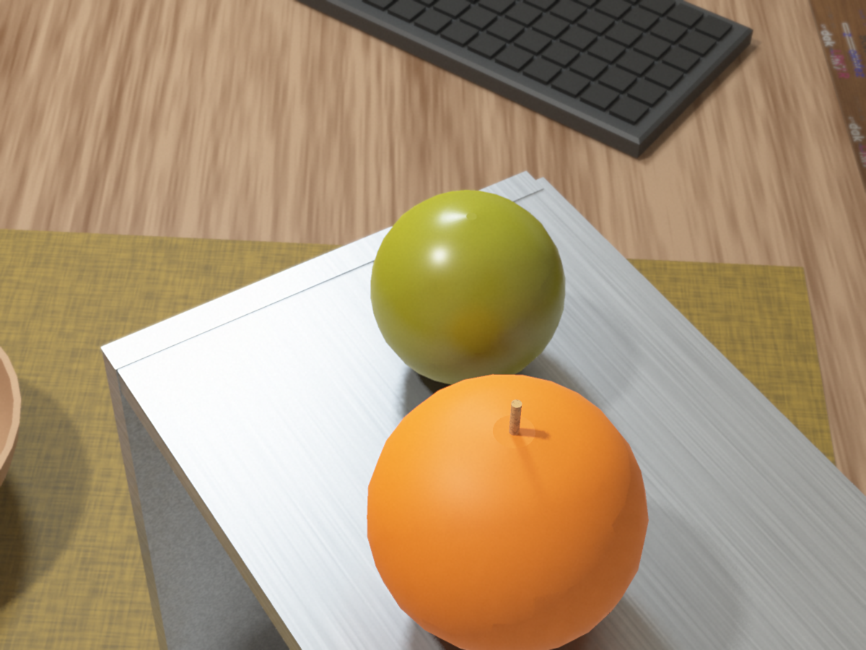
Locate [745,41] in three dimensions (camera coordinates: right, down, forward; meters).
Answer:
(0.183, -0.166, 0.927)

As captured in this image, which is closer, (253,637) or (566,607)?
(566,607)

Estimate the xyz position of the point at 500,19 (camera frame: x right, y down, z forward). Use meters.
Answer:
(0.039, -0.178, 0.922)

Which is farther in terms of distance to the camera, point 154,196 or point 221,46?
point 221,46

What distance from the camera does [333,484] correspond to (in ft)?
1.46

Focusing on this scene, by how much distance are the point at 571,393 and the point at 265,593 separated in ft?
0.33

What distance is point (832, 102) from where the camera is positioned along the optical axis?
903 millimetres

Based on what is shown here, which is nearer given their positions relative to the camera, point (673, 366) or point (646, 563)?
point (646, 563)

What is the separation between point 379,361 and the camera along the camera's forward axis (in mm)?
478

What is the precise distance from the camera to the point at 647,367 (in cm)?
47.9

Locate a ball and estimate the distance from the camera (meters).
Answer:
(468, 287), 0.432 meters

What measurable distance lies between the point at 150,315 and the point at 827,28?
1.81m

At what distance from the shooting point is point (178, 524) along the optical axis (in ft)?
1.77

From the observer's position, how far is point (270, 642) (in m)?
0.62

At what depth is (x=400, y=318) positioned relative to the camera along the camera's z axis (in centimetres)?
44.2

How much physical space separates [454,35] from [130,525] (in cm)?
36.6

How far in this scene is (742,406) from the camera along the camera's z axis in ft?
1.54

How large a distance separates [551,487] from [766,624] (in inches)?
3.45
